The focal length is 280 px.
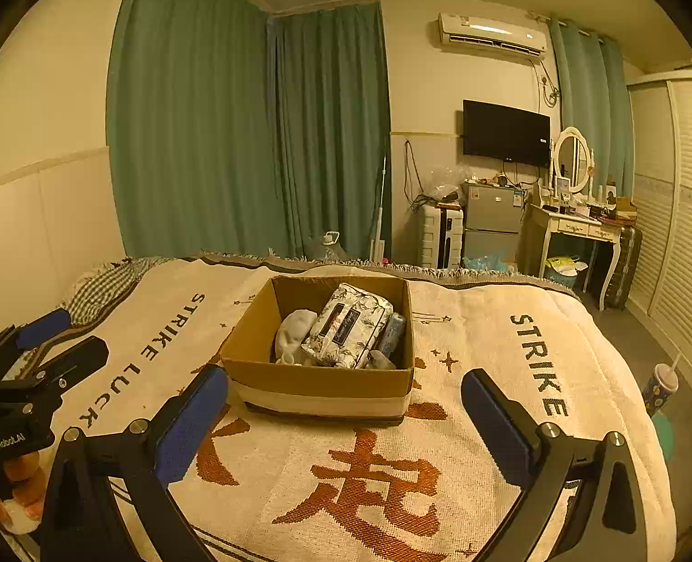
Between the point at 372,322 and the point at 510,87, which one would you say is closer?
the point at 372,322

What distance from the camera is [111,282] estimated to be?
68.7cm

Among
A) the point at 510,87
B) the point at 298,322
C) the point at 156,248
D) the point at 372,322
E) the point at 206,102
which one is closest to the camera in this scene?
the point at 372,322

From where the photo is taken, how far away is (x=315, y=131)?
206.2cm

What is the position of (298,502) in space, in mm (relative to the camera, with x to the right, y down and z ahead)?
(-48, 222, 216)

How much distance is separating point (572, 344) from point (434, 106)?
200.0 cm

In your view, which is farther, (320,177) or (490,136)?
(320,177)

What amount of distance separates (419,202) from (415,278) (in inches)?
59.07

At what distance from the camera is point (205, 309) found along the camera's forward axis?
0.57 metres

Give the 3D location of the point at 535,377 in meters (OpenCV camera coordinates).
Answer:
(0.273, 0.138, 0.320)

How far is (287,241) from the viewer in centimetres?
245.1

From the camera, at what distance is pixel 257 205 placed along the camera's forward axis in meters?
1.92

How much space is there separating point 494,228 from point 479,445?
1.69 meters

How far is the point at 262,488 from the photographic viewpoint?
228 mm

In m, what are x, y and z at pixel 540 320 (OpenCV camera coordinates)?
(0.355, 0.070, 0.422)

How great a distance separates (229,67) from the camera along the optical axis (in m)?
1.29

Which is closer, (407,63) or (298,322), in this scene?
(298,322)

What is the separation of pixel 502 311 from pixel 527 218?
174.6 centimetres

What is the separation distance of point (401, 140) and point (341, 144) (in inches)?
18.64

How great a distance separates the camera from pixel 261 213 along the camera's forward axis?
6.485 ft

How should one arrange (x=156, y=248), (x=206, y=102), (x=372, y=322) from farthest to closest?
(x=206, y=102), (x=156, y=248), (x=372, y=322)

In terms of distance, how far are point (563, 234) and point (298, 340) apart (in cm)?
214.2

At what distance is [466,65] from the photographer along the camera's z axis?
1.52 m
